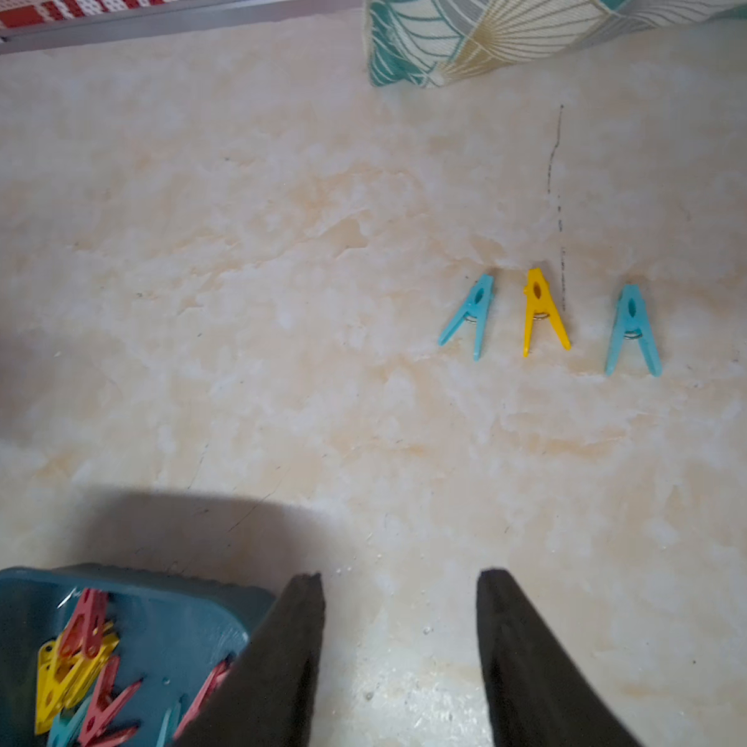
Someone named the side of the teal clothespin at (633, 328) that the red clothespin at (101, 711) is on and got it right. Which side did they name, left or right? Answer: Left
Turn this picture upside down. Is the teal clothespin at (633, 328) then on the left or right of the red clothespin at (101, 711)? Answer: Left
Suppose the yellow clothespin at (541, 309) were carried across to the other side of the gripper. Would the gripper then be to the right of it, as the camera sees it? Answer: Yes
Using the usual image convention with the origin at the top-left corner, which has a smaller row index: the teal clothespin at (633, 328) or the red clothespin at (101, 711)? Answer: The teal clothespin
